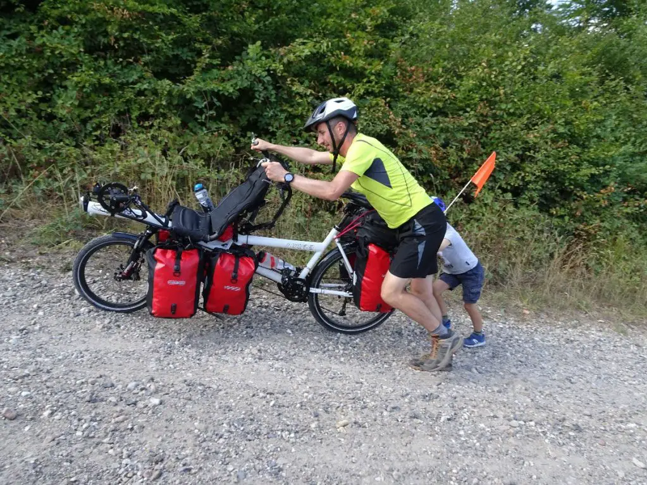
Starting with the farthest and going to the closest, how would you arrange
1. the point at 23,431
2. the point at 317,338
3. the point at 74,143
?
the point at 74,143 > the point at 317,338 > the point at 23,431

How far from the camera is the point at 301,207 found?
20.1 feet

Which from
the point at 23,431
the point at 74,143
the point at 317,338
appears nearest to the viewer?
the point at 23,431

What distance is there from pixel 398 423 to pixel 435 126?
15.2ft

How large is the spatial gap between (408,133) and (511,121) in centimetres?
144

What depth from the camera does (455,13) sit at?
8.49 metres

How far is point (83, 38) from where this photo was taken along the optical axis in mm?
6275

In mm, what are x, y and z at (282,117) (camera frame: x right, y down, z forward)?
(-552, -1680, 6715)

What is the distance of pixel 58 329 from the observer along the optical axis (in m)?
3.85

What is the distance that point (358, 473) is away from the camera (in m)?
2.74

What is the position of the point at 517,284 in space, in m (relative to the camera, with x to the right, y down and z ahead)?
(2.25, 0.49, 5.83)

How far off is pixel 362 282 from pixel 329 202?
256cm

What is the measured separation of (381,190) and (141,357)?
2098 mm

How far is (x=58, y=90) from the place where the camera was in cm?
616

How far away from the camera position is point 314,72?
6.95m

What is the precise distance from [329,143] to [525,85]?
4.69m

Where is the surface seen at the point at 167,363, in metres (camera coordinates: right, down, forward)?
(-1.11, 0.87, 3.58)

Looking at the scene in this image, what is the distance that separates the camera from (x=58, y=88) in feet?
20.6

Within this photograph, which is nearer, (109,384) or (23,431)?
(23,431)

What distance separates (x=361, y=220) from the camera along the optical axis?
13.9 feet

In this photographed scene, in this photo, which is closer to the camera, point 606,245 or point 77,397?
point 77,397

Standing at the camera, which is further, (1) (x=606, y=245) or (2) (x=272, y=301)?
(1) (x=606, y=245)

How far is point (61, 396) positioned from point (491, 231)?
5.05 meters
